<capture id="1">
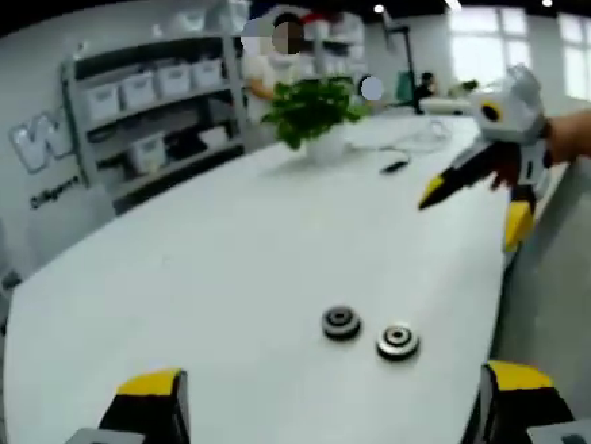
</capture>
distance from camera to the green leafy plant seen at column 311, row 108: 86 cm
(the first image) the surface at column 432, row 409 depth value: 19 cm
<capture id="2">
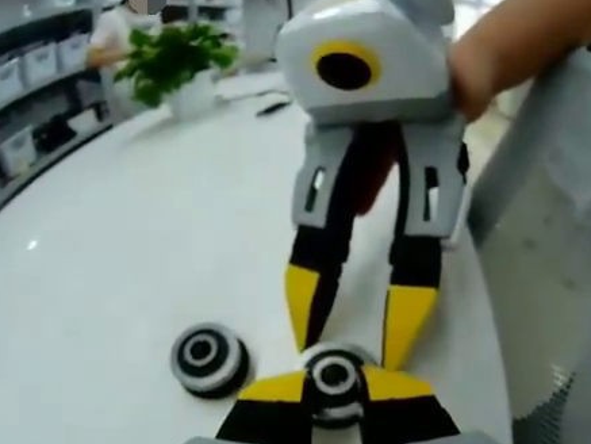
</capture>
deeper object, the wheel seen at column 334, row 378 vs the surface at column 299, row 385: the wheel seen at column 334, row 378
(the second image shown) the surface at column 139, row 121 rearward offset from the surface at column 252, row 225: 74 cm
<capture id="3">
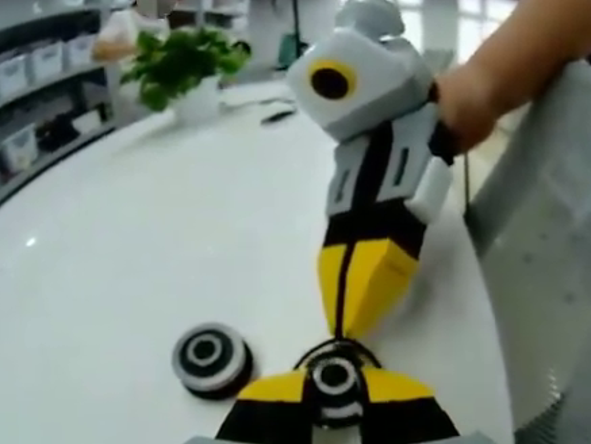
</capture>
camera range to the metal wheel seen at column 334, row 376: 12 cm
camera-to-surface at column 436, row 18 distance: 335 cm
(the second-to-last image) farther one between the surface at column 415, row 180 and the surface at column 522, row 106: the surface at column 522, row 106
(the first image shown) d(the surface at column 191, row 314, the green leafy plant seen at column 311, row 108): 71 cm
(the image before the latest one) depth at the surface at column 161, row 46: 59 cm
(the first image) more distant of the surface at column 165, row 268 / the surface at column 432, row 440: the surface at column 165, row 268
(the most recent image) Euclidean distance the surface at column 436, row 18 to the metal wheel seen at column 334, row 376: 515 cm
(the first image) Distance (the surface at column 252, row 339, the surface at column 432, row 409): 21 cm
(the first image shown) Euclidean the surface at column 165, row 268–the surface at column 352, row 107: 72 cm
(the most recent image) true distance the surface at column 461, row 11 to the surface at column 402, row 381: 529 cm
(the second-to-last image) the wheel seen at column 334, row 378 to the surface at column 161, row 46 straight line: 80 cm
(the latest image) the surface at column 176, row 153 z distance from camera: 52 cm
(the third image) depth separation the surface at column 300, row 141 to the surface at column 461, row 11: 265 cm
